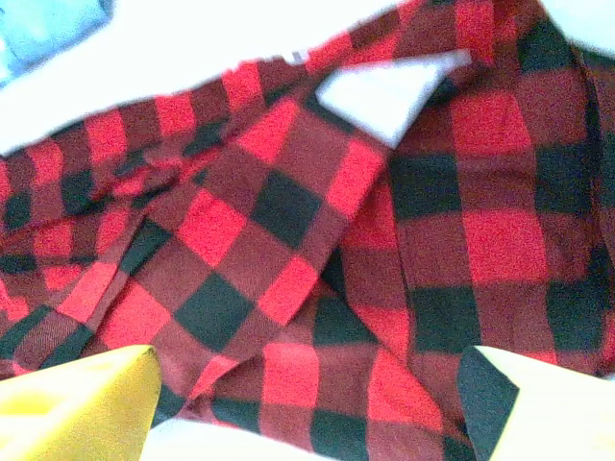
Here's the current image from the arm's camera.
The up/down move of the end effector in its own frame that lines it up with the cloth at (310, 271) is 2.0 inches down.
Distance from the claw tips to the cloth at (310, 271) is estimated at 5.3 inches.
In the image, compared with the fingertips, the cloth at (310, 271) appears higher.
